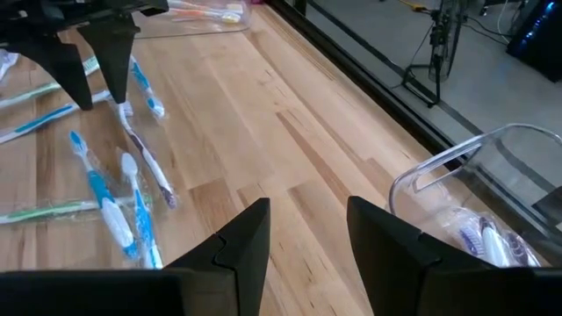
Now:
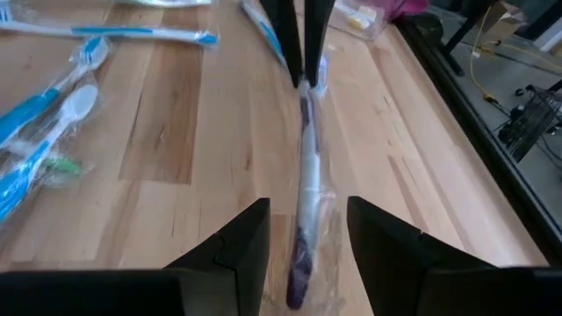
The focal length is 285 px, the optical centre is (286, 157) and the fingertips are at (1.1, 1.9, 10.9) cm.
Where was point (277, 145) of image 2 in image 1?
[190, 143]
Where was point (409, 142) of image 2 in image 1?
[292, 96]
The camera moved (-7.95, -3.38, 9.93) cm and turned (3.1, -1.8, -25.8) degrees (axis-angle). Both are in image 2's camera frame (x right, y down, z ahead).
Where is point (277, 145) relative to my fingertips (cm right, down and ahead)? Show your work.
Match in image 1: (190, 143)
Lens distortion: small
With the camera's turn undone = (190, 143) rotated by (-3.1, 1.8, 25.8) degrees = (212, 120)
Shift in x = 212 - 277 = -65 px
Pixels from centre = 212 - 286 = -74 px
Depth = (focal length * move right - pixels from centre * move ahead) / shift = (285 * (-7.95) - (-74) * 9.93) / (-65) = (-2265.75 - (-734.82)) / (-65) = -1530.93 / (-65) = 23.6 cm
Right of the camera = (x - centre x) * depth / focal length = (277 - 286) * 23.6 / 285 = -0.7 cm
Down from the camera = (y - centre y) * depth / focal length = (145 - 157) * 23.6 / 285 = -1.0 cm
Offset = (right, down, depth) - fingertips = (-0.7, -1.0, 23.6) - (1.1, 1.9, 10.9) = (-1.8, -2.9, 12.7) cm
Would closing now pinch that exact spot? no
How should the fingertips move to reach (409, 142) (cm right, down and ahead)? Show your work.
Match in image 1: (292, 96)
Lens distortion: small
With the camera's turn undone = (292, 96) rotated by (-3.1, 1.8, 25.8) degrees = (323, 122)
Shift in x = 323 - 409 = -86 px
Pixels from centre = 323 - 286 = 37 px
Depth = (focal length * move right - pixels from centre * move ahead) / shift = (285 * (-7.95) - 37 * 9.93) / (-86) = (-2265.75 - 367.41) / (-86) = -2633.16 / (-86) = 30.6 cm
Right of the camera = (x - centre x) * depth / focal length = (409 - 286) * 30.6 / 285 = 13.2 cm
Down from the camera = (y - centre y) * depth / focal length = (142 - 157) * 30.6 / 285 = -1.6 cm
Offset = (right, down, depth) - fingertips = (13.2, -1.6, 30.6) - (1.1, 1.9, 10.9) = (12.1, -3.5, 19.7) cm
Would closing now pinch that exact spot? no
